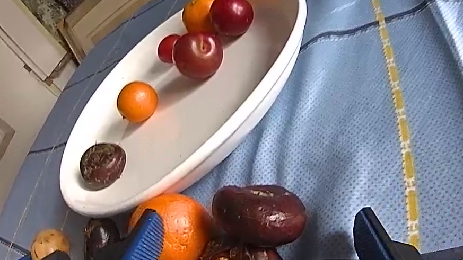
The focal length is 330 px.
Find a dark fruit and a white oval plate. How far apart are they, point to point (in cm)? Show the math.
Dark fruit: at (262, 216), depth ≈ 12.9 cm
White oval plate: at (200, 120), depth ≈ 23.6 cm
Difference across the image ≈ 6.1 cm
Depth difference = 23.6 − 12.9 = 10.7 cm
Total distance = √(difference across the image² + depth difference²) = √(6.1² + 10.7²) = 12.3 cm
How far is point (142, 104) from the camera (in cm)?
26.6
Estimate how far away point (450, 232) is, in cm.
10.9
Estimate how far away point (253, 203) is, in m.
0.132
